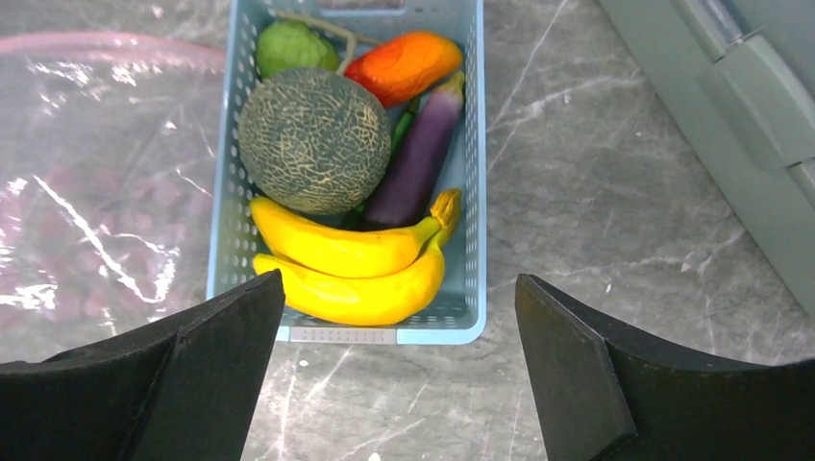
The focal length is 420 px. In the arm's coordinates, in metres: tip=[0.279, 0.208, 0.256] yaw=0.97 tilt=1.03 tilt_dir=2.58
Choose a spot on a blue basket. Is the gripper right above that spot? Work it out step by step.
Blue basket: at (448, 324)
Where the gripper would land: (423, 288)
Gap right in the image ~ 0.019 m
Gap up in the image ~ -0.028 m
Image right, in the arm's axes = (cos(yaw), sin(yaw)) = (cos(0.97), sin(0.97)) = (0.565, 0.825)
Image up, in the arm's axes = (-sin(yaw), cos(yaw)) = (-0.825, 0.565)
Move = gap right * image right + gap up * image up = 0.019 * (0.565, 0.825) + (-0.028) * (-0.825, 0.565) = (0.034, 0.000) m
Goal = tip + move = (0.279, 0.208) + (0.034, 0.000) = (0.313, 0.208) m
Length of the move = sqrt(0.034**2 + 0.000**2) = 0.034 m
Lined up (within 0.02 m)? 0.034 >= 0.02, so no
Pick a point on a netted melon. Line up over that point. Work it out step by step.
Netted melon: at (315, 125)
Where the gripper would land: (423, 288)
Gap right in the image ~ -0.072 m
Gap up in the image ~ 0.110 m
Image right, in the arm's axes = (cos(yaw), sin(yaw)) = (cos(0.97), sin(0.97)) = (0.565, 0.825)
Image up, in the arm's axes = (-sin(yaw), cos(yaw)) = (-0.825, 0.565)
Move = gap right * image right + gap up * image up = -0.072 * (0.565, 0.825) + 0.110 * (-0.825, 0.565) = (-0.131, 0.003) m
Goal = tip + move = (0.279, 0.208) + (-0.131, 0.003) = (0.148, 0.211) m
Length of the move = sqrt((-0.131)**2 + 0.003**2) = 0.131 m
Lined up to begin with (within 0.02 m)? 0.131 >= 0.02, so no
